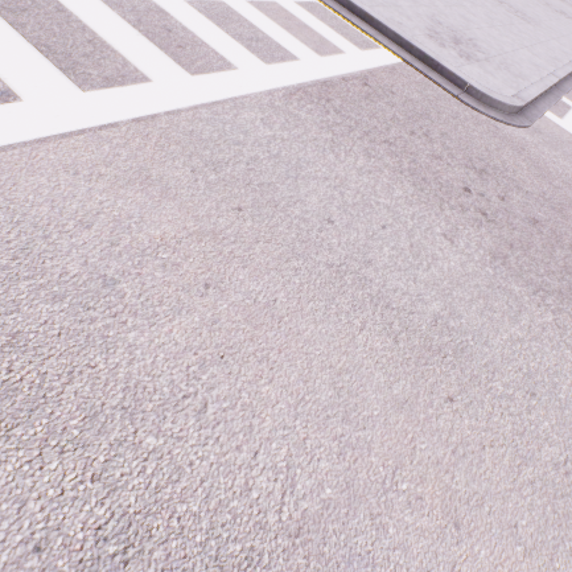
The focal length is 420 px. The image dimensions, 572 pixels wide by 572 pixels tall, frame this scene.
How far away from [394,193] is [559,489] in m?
3.42

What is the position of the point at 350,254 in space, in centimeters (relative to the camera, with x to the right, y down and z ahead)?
(66, -33, 417)

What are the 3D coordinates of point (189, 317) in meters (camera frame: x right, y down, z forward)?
(-0.69, 0.22, 3.20)

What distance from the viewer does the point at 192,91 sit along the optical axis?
5041 mm

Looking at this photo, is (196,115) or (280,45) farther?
(280,45)

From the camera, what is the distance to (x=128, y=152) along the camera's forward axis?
406 centimetres

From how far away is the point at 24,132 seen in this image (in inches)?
150

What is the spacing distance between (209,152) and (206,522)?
336 cm

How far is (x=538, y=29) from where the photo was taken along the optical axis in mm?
15536

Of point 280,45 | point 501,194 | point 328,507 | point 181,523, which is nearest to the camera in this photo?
point 181,523

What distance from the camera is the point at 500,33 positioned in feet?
40.4

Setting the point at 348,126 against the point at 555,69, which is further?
the point at 555,69

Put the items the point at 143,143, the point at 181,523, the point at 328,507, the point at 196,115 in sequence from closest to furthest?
the point at 181,523
the point at 328,507
the point at 143,143
the point at 196,115

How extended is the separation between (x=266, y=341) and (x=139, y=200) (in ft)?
5.50

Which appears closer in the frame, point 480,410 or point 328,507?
point 328,507

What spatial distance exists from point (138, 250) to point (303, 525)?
2.26 metres

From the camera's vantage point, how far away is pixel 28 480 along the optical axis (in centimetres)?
236

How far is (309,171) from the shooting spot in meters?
4.82

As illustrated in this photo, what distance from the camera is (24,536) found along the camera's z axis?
2.23m

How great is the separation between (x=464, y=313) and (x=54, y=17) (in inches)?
227

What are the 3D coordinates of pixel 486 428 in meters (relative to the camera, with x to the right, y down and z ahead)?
(1.66, 1.16, 3.41)

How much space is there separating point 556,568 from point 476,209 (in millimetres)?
4081

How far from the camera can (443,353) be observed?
3759 mm
